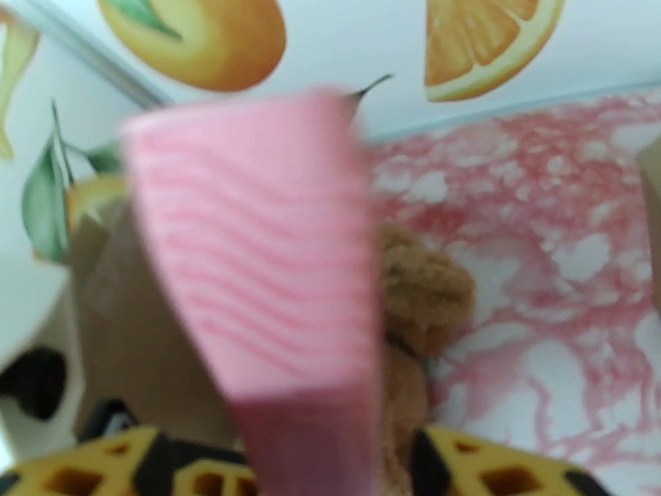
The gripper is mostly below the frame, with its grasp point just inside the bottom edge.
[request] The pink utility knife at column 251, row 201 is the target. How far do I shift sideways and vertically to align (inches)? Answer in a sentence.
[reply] 0.3 inches to the left and 2.4 inches up should do it.
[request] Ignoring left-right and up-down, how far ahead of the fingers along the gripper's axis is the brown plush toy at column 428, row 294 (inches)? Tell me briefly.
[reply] 6.2 inches or so.
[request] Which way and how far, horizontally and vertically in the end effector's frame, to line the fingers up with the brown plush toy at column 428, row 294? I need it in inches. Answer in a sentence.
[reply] Aligning the claw with the brown plush toy at column 428, row 294 in the tool frame takes 3.1 inches to the right and 2.6 inches down.
